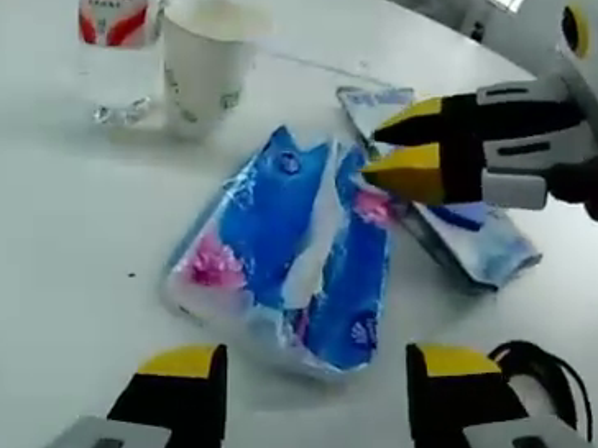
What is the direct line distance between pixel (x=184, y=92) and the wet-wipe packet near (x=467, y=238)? ~22.1 cm
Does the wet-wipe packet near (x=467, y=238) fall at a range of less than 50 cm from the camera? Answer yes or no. yes
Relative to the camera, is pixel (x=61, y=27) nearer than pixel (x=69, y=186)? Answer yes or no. no
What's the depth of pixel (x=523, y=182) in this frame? ~13.6 cm
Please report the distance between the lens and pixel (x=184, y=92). ~19.9 cm
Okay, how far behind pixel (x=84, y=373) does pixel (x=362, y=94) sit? ~17.0 cm
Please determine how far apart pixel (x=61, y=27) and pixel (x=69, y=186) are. ~25.2 cm
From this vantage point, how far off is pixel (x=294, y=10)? ~43.8 cm
